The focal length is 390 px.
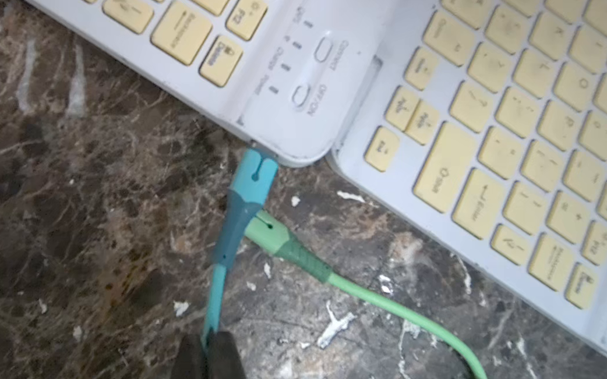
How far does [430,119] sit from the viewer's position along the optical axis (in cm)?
15.7

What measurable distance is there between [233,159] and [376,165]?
1.99 inches

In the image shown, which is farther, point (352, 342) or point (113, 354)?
point (352, 342)

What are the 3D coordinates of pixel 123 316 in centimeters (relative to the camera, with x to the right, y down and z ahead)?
(-5.8, 3.9, 12.3)

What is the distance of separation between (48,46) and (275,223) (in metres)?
0.095

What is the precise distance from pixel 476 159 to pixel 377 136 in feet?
0.130

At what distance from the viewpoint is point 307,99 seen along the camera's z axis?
126 millimetres

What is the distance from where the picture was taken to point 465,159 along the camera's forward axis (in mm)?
162

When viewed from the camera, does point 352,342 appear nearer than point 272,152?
No

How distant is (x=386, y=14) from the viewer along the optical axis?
139mm

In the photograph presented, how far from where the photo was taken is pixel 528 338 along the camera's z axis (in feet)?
0.583

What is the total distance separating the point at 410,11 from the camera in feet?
0.512

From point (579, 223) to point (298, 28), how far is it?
0.127 metres

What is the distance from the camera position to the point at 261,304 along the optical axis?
5.50 inches

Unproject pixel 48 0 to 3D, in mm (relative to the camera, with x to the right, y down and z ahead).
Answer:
(-79, -55, 102)

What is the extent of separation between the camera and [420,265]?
0.530ft

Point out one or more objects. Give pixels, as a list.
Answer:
- green cable (405, 316)

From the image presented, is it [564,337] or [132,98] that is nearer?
[132,98]
